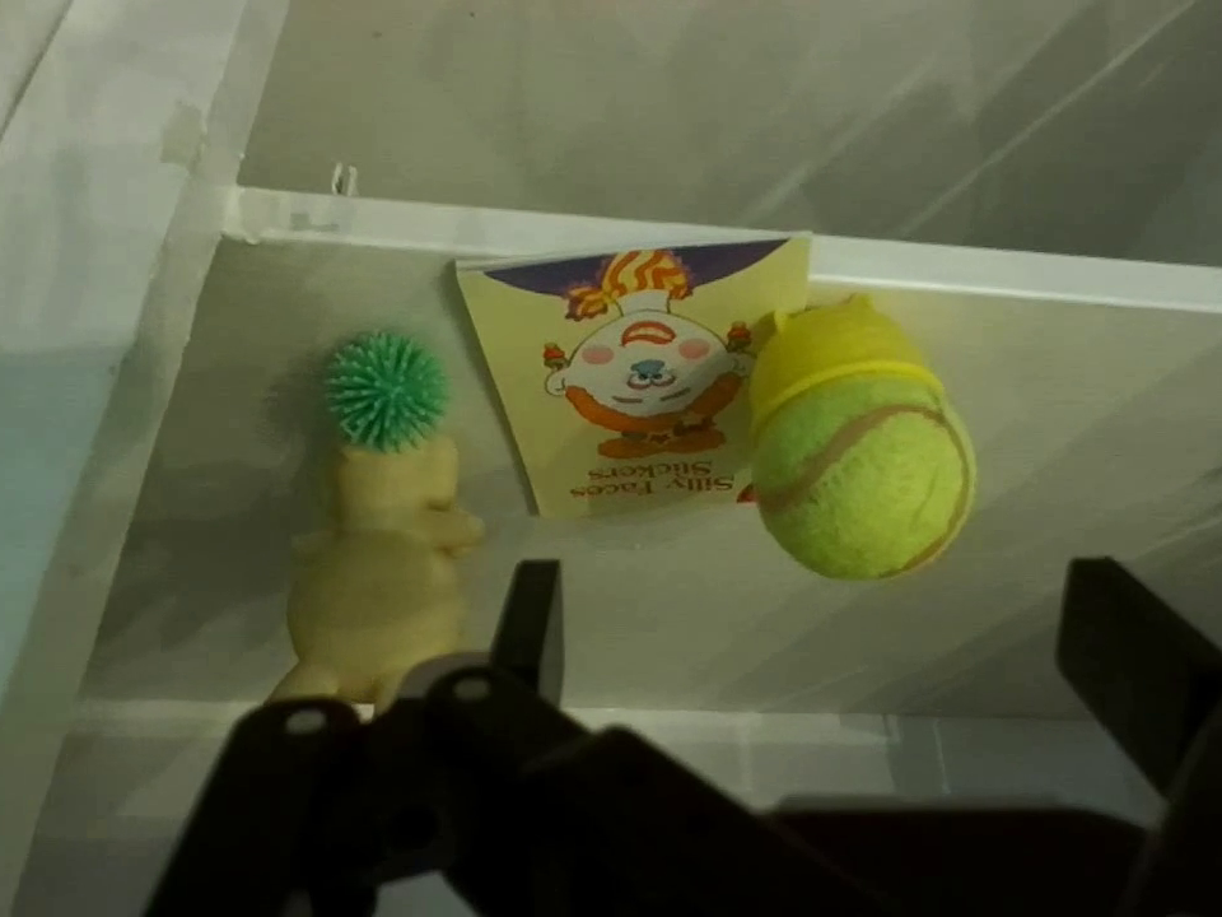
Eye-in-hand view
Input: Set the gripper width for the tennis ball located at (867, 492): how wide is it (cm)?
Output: About 6.1cm across.
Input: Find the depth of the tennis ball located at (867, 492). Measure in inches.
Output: The tennis ball located at (867, 492) sits about 9.8in away.
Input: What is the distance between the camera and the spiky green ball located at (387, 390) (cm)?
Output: Roughly 27.8cm from the viewpoint.
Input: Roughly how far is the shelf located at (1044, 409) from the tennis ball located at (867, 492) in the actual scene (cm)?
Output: My estimate is 13.1cm.
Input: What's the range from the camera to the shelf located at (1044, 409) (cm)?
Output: It's 34.2cm away.
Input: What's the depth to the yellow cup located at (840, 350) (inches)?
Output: It's about 10.5in away.
